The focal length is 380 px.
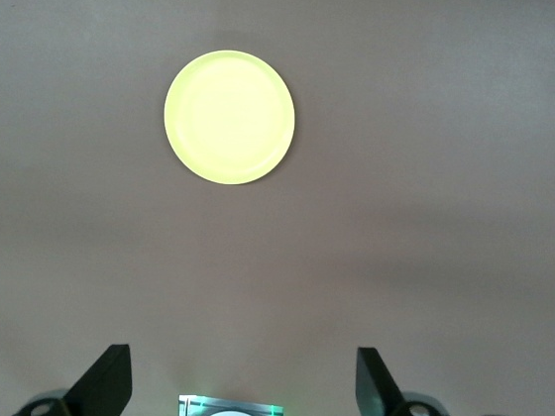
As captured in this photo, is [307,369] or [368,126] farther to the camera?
[307,369]

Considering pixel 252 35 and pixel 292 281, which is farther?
pixel 292 281

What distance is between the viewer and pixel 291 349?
662mm

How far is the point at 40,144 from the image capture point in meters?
0.574

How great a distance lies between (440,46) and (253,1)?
0.263 metres

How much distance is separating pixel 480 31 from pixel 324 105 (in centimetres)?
23.0

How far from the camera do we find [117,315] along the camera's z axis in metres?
0.650

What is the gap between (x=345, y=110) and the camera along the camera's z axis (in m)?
0.556

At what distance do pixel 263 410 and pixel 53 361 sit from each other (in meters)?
0.393

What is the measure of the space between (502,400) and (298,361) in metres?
0.379

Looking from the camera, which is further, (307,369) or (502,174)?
(307,369)

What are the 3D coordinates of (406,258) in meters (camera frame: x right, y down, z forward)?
(0.207, 0.080, 0.614)

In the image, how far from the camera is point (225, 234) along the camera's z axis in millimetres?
608

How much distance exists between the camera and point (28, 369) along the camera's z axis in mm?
682

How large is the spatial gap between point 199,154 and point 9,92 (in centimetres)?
29.1

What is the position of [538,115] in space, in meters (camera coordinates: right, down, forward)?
(0.374, -0.133, 0.553)

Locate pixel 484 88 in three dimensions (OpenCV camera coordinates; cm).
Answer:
(29.1, -16.8, 54.4)

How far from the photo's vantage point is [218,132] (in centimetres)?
56.4

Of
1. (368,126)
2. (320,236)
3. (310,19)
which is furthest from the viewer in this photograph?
(320,236)

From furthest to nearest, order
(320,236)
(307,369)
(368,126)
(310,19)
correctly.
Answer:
(307,369) > (320,236) > (368,126) > (310,19)

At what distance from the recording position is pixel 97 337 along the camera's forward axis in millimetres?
662

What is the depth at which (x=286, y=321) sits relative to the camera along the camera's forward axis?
647 mm

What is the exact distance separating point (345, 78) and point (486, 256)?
358mm
